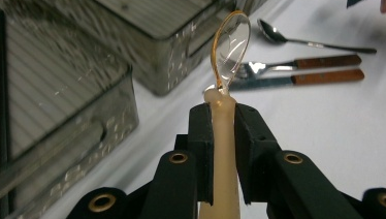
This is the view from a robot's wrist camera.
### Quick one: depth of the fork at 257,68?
0.260 meters.

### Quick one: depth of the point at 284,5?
0.338 meters.

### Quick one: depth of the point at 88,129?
0.145 meters.

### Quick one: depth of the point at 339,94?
0.259 meters.

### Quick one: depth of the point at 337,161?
0.215 meters.

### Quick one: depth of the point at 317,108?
0.245 meters.

